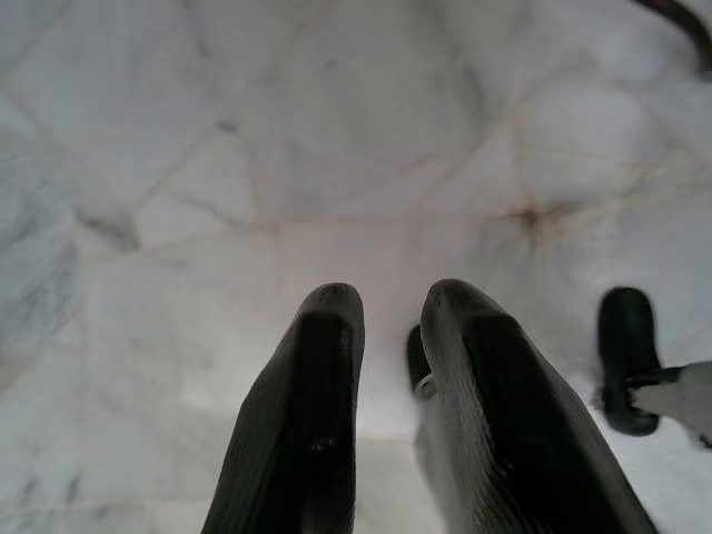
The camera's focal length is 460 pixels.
Q: How far away does the surface at (70, 347) sit from the point where this was shot, in mm?
A: 708 millimeters
Q: is the surface at (166, 480) further away than 400 millimeters from cam
A: yes
Q: What's the z-distance of the surface at (644, 295) from the camera, in mm?
A: 615 millimeters
Q: Which of the two, the surface at (659, 436) or the surface at (25, 149), is further from the camera?
A: the surface at (25, 149)
Q: depth from camera for the surface at (125, 244)
Use mm.
A: 707 millimeters
Q: What distance is the surface at (553, 214) from the camera at, in mm?
A: 633 millimeters
